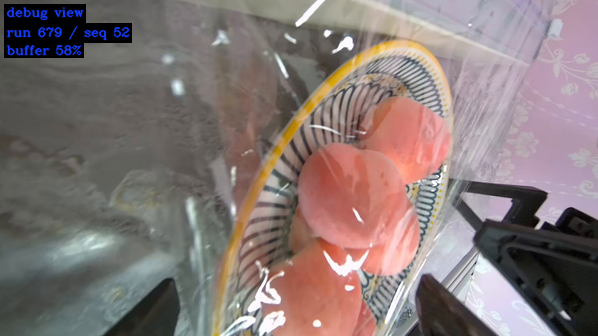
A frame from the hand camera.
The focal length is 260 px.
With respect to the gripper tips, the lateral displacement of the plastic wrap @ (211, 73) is 3.5 cm left.
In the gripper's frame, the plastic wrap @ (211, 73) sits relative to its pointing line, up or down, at 6.3 cm up.
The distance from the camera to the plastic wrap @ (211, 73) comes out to 10.5 cm.
